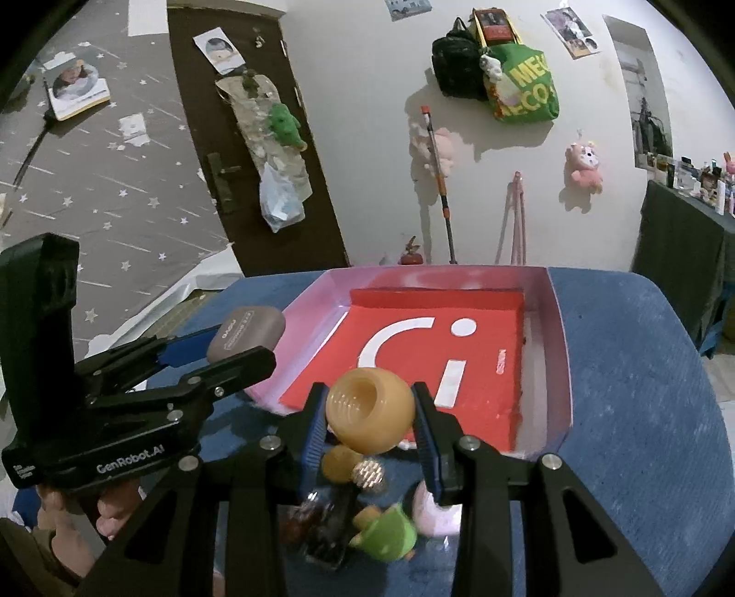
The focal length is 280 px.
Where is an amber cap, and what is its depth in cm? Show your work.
Position in the image: (370, 409)
Edges: (339, 378), (401, 440)
Apparent size = √((401 - 339)² + (440 - 378)²) = 88 px
Actual size ≈ 3.5 cm
Depth = focal length × actual size / apparent size = 280 × 3.5 / 88 = 11.1 cm
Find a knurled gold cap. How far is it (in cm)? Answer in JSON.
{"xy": [367, 475], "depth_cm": 19.4}
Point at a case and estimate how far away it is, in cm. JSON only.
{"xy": [246, 332], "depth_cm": 15.8}
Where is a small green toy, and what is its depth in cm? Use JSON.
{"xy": [388, 532], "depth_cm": 14.9}
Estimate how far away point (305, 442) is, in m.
0.076
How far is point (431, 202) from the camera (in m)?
1.402
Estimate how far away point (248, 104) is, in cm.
89.2
